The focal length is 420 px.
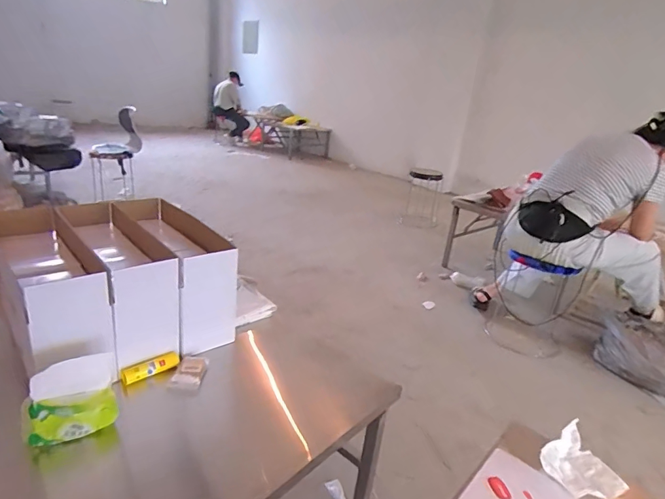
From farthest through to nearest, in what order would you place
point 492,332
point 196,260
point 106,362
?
1. point 492,332
2. point 196,260
3. point 106,362

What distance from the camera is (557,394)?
2.015 metres

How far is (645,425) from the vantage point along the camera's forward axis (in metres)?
1.916

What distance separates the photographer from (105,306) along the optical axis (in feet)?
2.593

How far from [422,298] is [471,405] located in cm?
104.0

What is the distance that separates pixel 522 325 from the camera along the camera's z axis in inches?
90.00

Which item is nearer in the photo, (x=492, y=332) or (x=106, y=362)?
(x=106, y=362)

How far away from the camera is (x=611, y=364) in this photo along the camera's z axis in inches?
79.94

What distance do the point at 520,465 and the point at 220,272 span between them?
0.664m

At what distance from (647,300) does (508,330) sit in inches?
26.44

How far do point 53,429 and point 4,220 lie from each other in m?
0.619

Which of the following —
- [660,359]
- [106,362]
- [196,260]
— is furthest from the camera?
[660,359]

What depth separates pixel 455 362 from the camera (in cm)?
220.3

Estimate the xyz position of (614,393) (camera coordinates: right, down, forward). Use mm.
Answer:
(1314, 674, 2029)

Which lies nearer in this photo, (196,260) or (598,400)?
(196,260)

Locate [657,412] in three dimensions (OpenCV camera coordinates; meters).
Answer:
(1.452, 0.731, 1.950)

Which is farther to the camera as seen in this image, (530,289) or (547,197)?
(530,289)

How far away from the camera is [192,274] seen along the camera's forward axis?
2.873ft

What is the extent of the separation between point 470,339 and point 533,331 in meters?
0.317

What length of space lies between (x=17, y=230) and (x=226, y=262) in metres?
0.583

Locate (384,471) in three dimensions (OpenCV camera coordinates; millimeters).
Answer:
(162, 696, 1336)

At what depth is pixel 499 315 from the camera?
2.406 meters

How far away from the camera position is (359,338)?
7.431 ft
